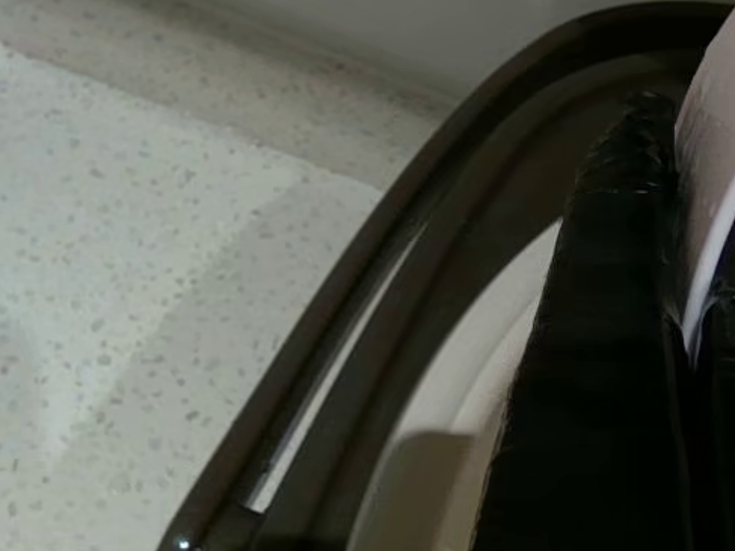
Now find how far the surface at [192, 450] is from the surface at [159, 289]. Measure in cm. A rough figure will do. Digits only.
6
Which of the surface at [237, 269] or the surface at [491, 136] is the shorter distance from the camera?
surface at [491, 136]
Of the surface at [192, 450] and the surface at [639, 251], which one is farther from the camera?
surface at [192, 450]
